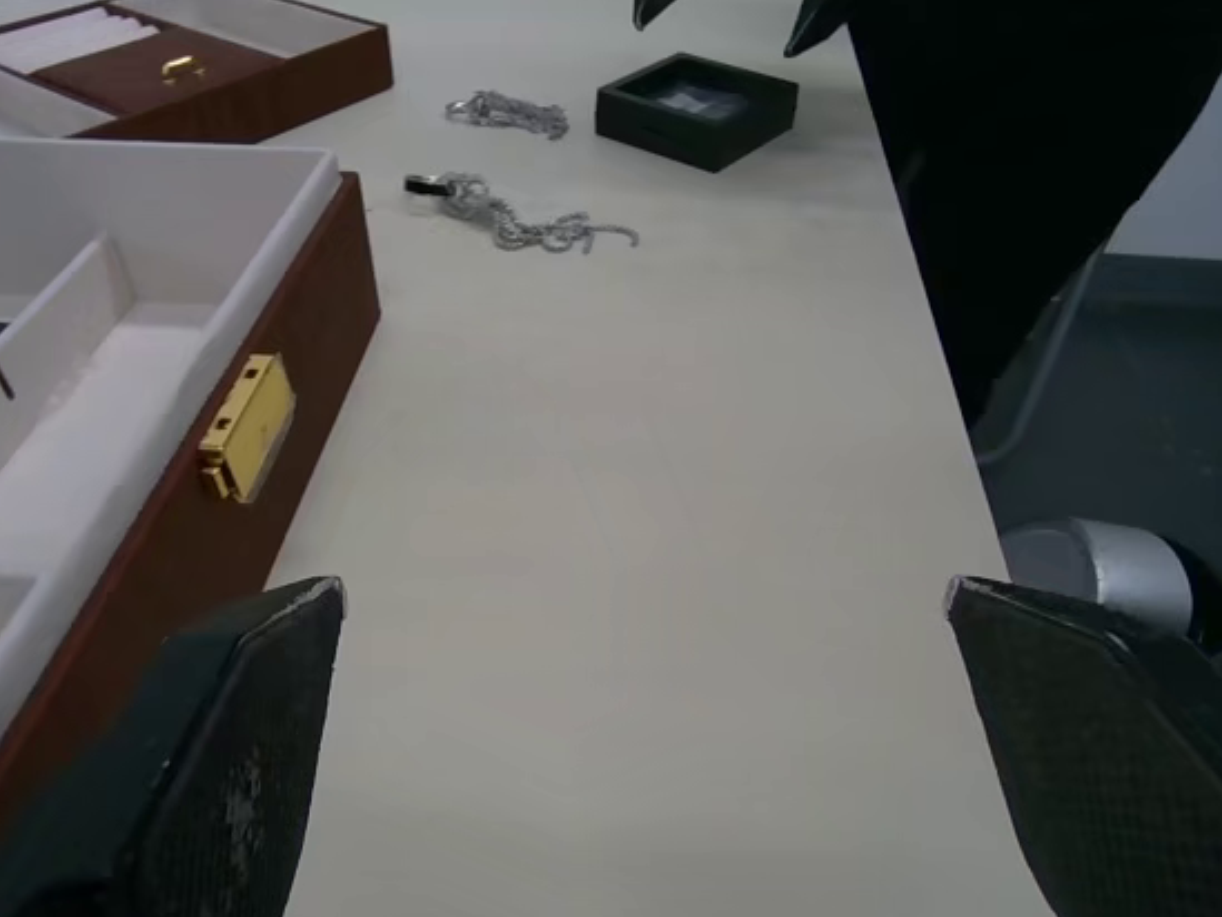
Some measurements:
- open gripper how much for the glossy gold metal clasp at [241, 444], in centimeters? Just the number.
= 1.7
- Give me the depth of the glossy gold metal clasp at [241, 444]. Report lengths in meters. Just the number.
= 0.189
